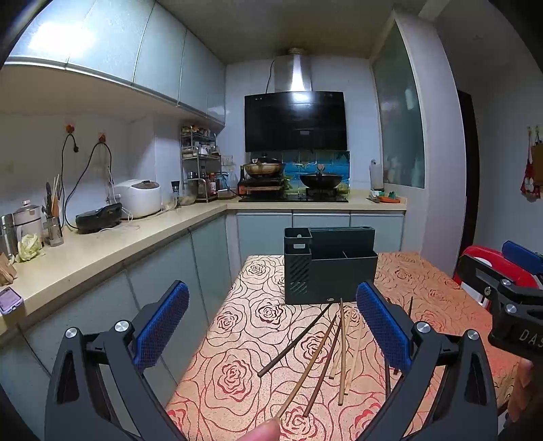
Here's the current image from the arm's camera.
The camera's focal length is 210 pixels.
Question: Need depth of point (157, 216) from the camera. [millimetres]
Answer: It's 1023 mm away.

Question: Work out whether point (315, 249) or point (156, 84) is the more distant one.
Answer: Point (156, 84) is further.

Question: How much further from the lens than point (252, 397) is point (224, 347) in millimetres?
Answer: Around 103 mm, I think.

Question: Estimate depth: point (431, 221). [millimetres]
Answer: It's roughly 881 mm from the lens.

Question: depth from camera for point (359, 294)
[millimetres]
Answer: About 107 mm from the camera.

